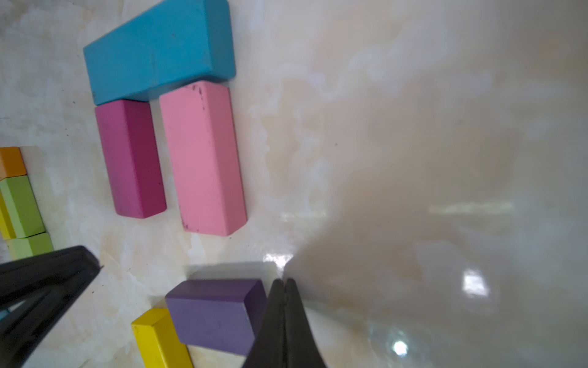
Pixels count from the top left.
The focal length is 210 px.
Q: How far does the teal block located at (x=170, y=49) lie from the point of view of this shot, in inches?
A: Roughly 3.3 in.
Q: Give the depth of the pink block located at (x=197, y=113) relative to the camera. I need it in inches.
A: Roughly 3.2 in from the viewpoint.
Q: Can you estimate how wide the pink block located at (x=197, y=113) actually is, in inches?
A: Probably around 1.2 in.
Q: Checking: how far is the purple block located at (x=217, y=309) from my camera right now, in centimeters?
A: Roughly 9.5 cm from the viewpoint.
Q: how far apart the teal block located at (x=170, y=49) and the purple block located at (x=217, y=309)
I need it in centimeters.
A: roughly 10.8 cm
